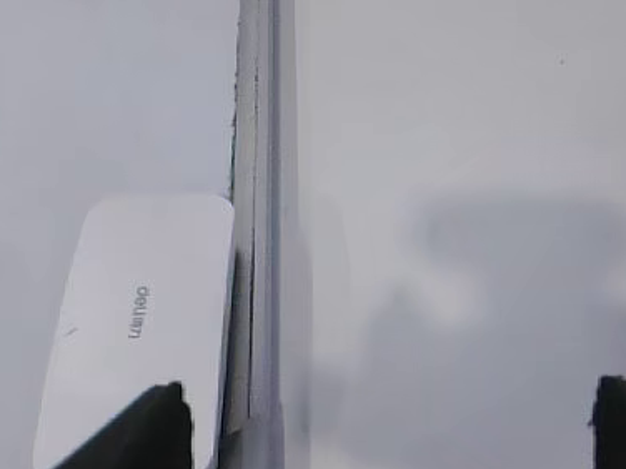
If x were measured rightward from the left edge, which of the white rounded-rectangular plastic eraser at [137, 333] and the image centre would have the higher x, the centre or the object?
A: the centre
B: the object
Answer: A
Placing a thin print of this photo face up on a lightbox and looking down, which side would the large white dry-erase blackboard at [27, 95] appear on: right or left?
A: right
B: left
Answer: B
